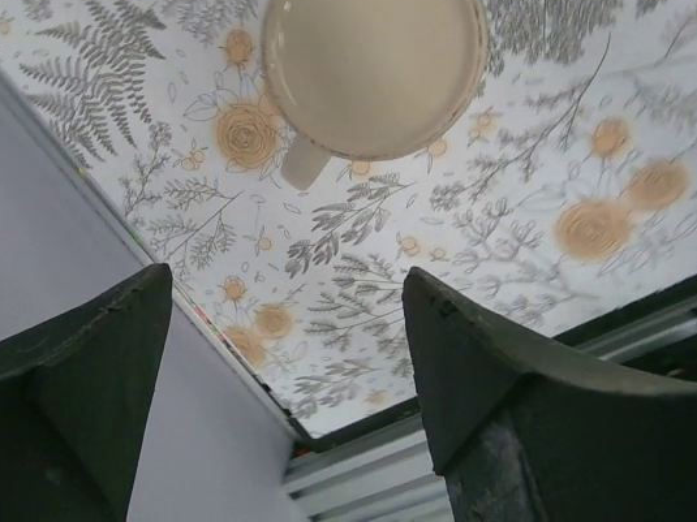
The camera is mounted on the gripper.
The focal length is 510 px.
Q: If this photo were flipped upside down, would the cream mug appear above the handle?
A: no
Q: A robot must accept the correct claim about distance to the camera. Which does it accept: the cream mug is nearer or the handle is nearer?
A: the cream mug is nearer
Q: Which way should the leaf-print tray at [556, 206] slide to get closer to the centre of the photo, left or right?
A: left
